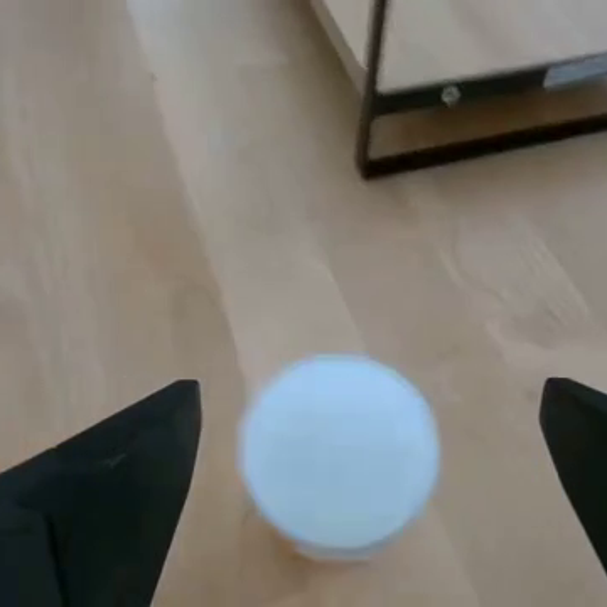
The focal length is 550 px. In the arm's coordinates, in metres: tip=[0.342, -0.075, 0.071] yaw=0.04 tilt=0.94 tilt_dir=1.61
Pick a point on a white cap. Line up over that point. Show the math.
White cap: at (338, 452)
Spot straight below the gripper: (364, 429)
Gap right in the picture ≈ -0.006 m
Gap up in the picture ≈ -0.006 m
Picture right, in the arm's axes = (cos(yaw), sin(yaw)) = (cos(0.04), sin(0.04)) = (0.999, 0.040)
Picture up, in the arm's axes = (-sin(yaw), cos(yaw)) = (-0.040, 0.999)
Move = gap right × picture right + gap up × picture up = -0.006 × (0.999, 0.040) + (-0.006) × (-0.040, 0.999) = (-0.006, -0.006) m
Target = tip + move = (0.342, -0.075) + (-0.006, -0.006) = (0.336, -0.081) m
Length of the move = √((-0.006)² + (-0.006)²) = 0.008 m
Lined up before moving (within 0.02 m)? 0.008 < 0.02, so yes
